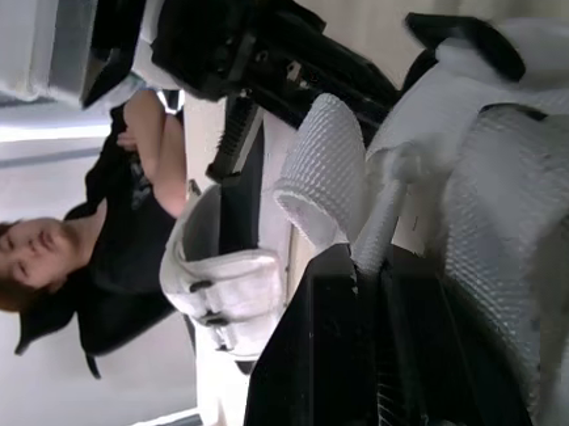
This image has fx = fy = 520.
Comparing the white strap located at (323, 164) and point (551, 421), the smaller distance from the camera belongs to point (551, 421).
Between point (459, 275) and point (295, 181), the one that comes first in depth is point (459, 275).
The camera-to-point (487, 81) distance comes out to 10.3 cm.
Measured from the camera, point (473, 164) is 8.0 cm away.
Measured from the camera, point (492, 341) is 6.8 cm away.
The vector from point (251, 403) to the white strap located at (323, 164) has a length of 4.9 cm.
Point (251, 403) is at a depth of 6.1 cm.
